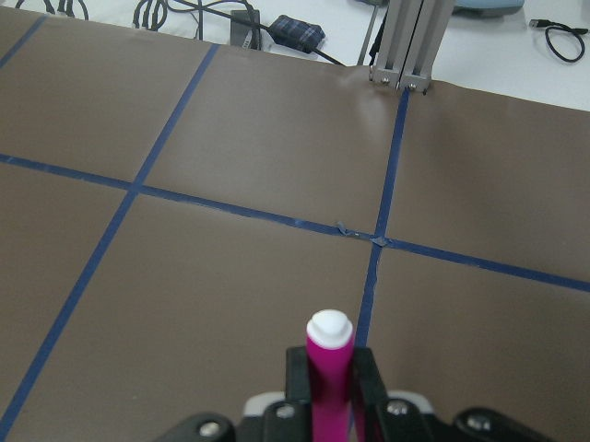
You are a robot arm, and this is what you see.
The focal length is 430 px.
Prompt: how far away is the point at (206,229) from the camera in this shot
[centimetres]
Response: 40 centimetres

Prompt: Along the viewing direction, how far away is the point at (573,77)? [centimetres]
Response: 60 centimetres

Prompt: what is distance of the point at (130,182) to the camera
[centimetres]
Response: 43 centimetres

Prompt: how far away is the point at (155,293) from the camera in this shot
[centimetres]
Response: 37 centimetres

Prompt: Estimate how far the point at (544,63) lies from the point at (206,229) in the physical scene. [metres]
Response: 0.55 metres

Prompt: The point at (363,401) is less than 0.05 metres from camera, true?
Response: nope

